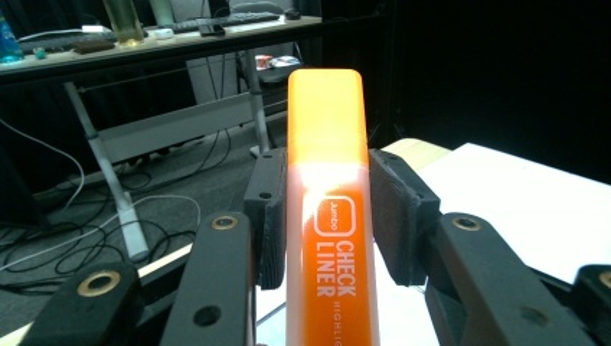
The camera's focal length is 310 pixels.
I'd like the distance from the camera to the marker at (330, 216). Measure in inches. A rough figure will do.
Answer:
3 in.
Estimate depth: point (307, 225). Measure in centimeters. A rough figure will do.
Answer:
9 cm.
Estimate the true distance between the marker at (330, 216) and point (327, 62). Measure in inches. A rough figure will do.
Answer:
52 in.
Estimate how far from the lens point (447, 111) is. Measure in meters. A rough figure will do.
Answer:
1.09 m.
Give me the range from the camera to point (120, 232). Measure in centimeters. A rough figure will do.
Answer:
135 cm.
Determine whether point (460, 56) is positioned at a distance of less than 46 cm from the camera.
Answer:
No.
